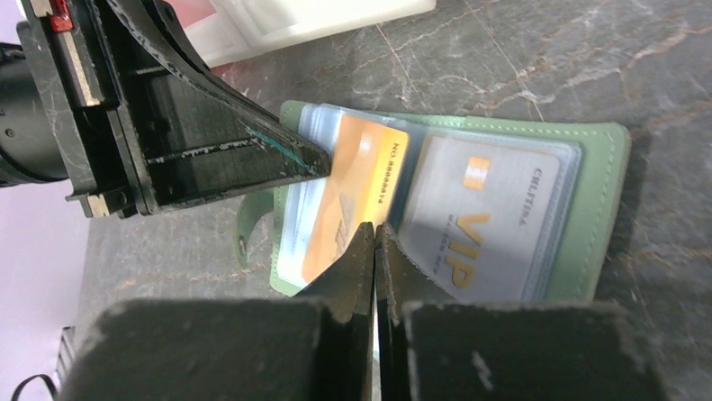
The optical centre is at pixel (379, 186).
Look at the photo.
With x right, y down, z forward as the camera axes, give the position of the grey VIP card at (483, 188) relative to the gripper's fingertips in inches. Answer: (1.5, -0.6, -0.7)
